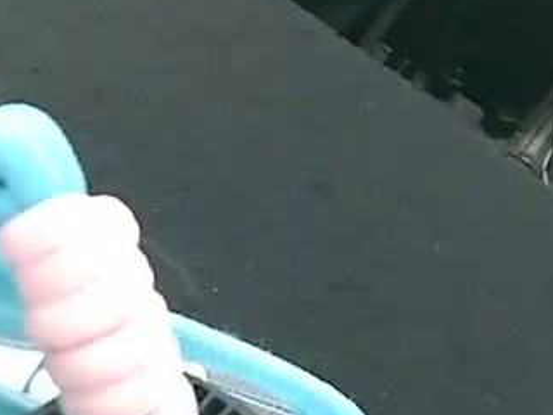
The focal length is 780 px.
The 3D distance between the spot at (16, 63) and the spot at (465, 232) comes to 24.7 cm.
From where the picture was taken, the spot at (16, 63) is about 38.5 cm away.
The actual distance between the spot at (294, 135) and the spot at (308, 159) is close to 1.7 cm.
